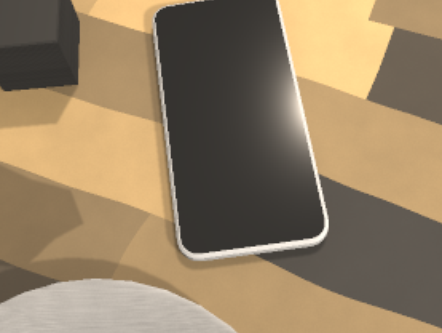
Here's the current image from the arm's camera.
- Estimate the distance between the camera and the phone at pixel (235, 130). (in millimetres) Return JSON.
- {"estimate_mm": 340}
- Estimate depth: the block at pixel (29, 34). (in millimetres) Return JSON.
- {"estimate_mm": 328}
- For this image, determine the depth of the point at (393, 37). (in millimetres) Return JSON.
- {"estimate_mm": 369}
